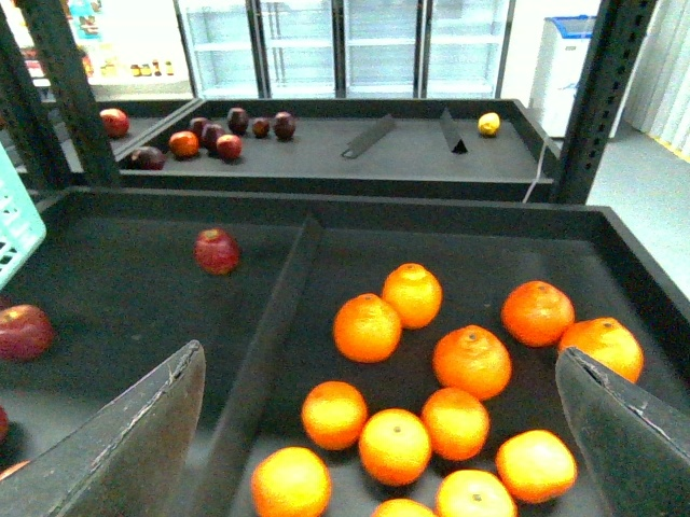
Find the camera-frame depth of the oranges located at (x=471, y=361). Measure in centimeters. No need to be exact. roughly 52 cm
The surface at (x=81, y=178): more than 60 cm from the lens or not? yes
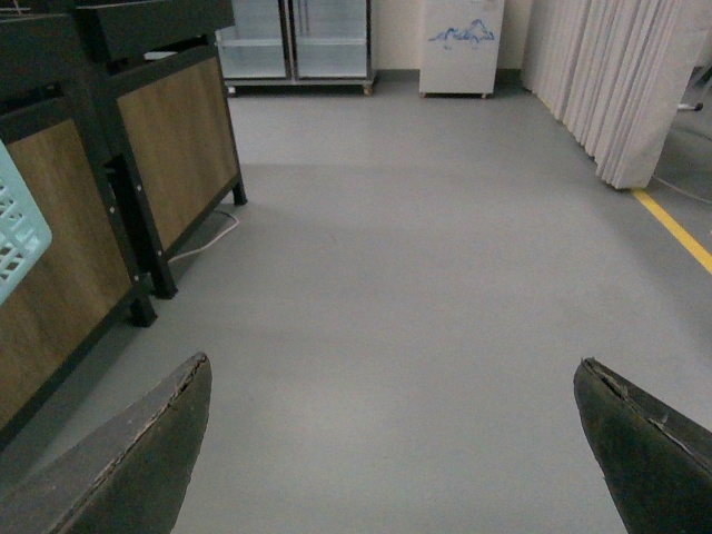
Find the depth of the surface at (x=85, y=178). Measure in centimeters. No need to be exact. roughly 96 cm
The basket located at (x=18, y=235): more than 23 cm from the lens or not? yes
